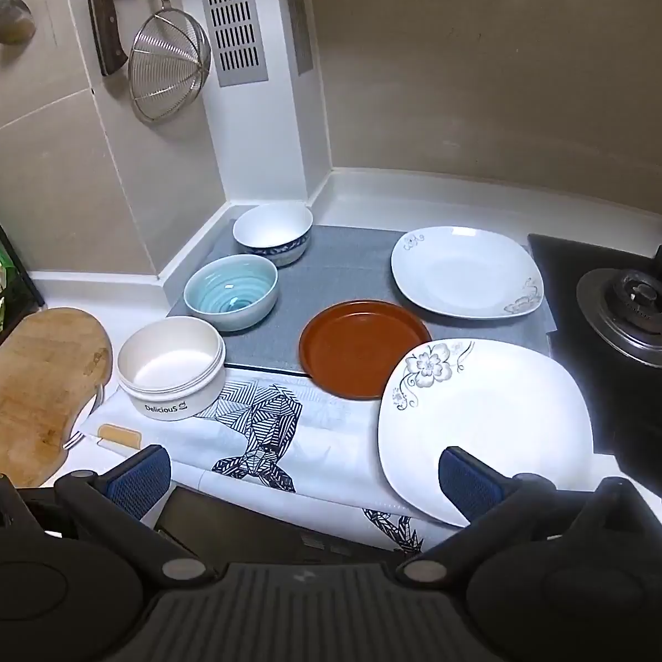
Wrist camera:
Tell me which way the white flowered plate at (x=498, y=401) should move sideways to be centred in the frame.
Left
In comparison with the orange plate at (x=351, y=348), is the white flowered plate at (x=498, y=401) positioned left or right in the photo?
Right
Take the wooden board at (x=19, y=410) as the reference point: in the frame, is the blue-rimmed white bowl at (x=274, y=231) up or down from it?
Up
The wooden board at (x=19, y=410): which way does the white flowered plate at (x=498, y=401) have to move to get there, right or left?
Left
